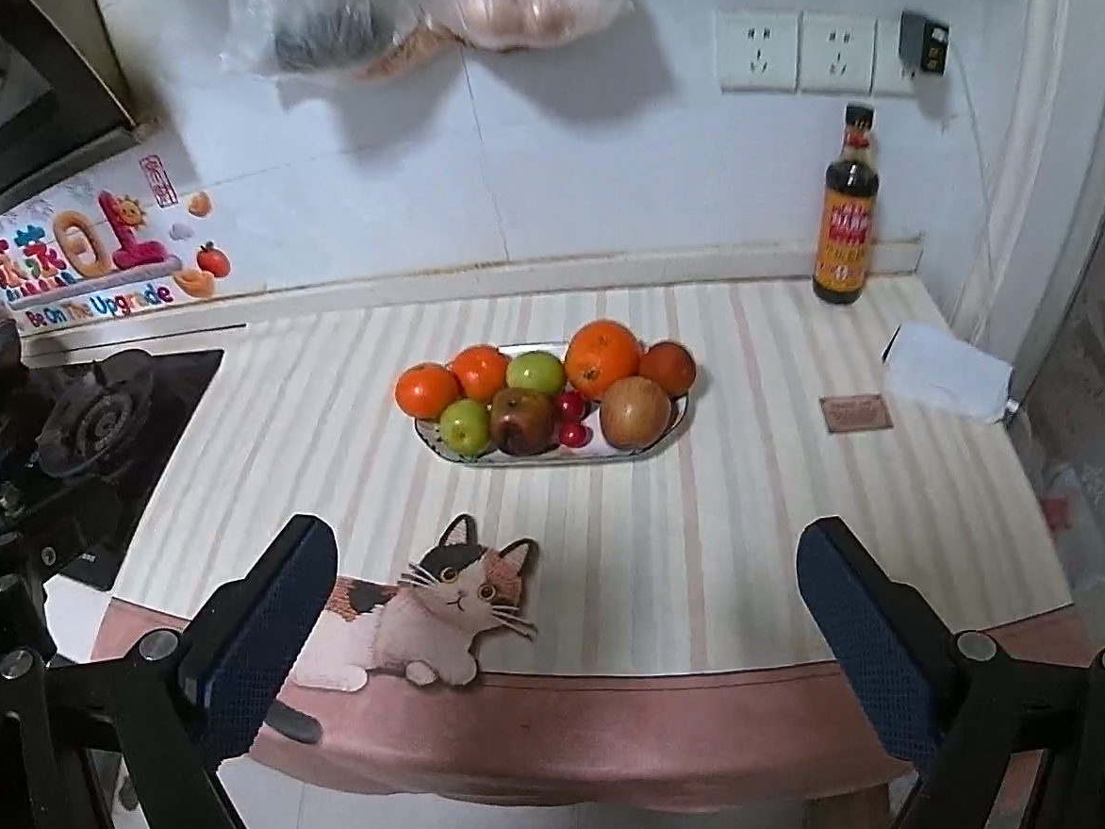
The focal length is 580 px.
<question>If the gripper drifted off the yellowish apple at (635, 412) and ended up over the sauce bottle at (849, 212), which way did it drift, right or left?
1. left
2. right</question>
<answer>2</answer>
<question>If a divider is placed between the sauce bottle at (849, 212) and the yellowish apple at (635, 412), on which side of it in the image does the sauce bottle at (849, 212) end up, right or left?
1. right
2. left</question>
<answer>1</answer>
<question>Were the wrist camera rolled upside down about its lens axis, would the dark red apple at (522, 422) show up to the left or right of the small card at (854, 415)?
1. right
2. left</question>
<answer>1</answer>
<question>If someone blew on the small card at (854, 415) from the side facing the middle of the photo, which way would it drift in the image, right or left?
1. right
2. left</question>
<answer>1</answer>
